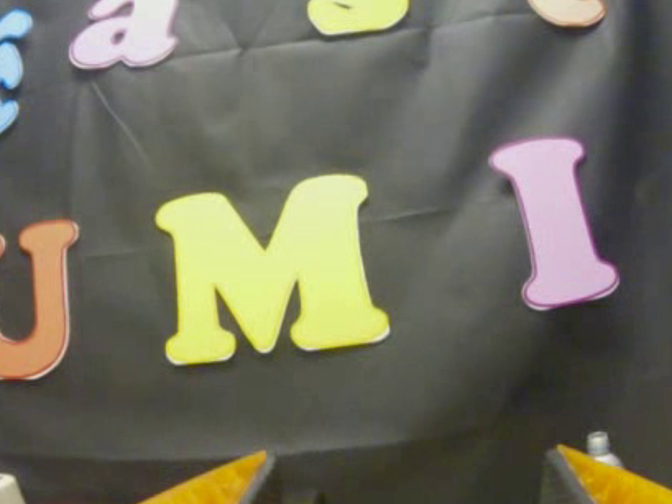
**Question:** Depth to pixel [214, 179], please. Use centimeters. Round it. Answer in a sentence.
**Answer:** Pixel [214, 179] sits about 83 centimetres away.

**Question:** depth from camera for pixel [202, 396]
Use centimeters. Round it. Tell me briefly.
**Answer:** Somewhere near 77 centimetres.

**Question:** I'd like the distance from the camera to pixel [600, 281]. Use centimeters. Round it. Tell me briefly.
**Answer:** 73 centimetres or so.

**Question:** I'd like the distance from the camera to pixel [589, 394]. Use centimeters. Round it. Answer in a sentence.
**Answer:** I'd say 71 centimetres.

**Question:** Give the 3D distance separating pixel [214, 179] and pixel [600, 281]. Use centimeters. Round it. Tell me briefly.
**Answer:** 63 centimetres or so.

